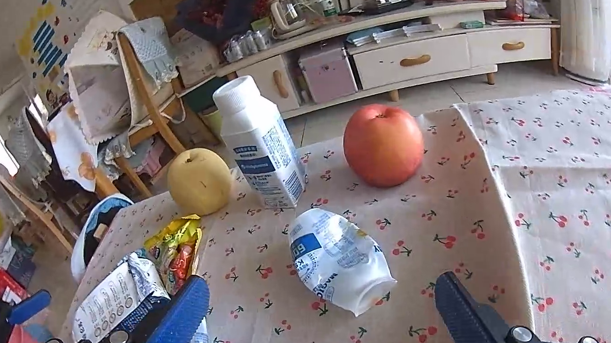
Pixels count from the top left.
if the fingers only open to 3 cm, is the red apple too wide for them?
Yes
Direction in the image for moving the yellow pear to the crumpled white packet? Answer up or down.
Down
The yellow pear is fixed in place; which horizontal direction should the crumpled white packet be shifted to reach it?
Left
In the wrist camera image, does the upright white bottle need to be moved right or left to be at the red apple?
Right
Quick check: is the crumpled white packet more than 3 cm wide?
Yes
In the displayed image, does the red apple lie down or up relative to the crumpled white packet?
Up
